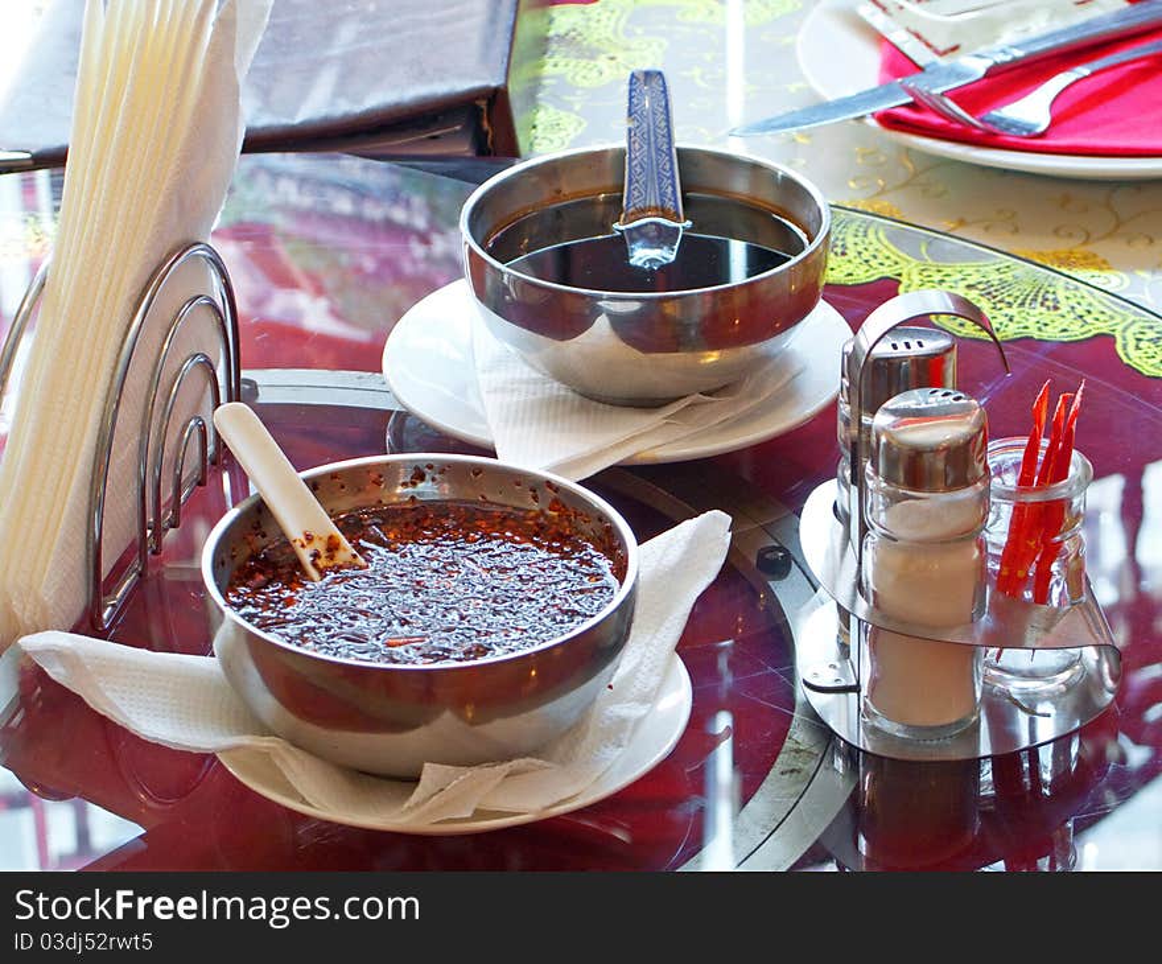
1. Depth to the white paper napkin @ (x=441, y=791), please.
about 69.9 centimeters
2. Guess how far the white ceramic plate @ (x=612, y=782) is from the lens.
about 71.7 centimeters
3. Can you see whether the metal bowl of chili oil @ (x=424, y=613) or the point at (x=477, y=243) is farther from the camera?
the point at (x=477, y=243)
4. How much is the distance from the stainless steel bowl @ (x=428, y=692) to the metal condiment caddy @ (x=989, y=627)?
about 16.4 centimeters
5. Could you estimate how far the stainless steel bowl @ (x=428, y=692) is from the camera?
about 68.7 centimeters
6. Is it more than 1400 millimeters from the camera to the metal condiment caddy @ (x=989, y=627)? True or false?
false
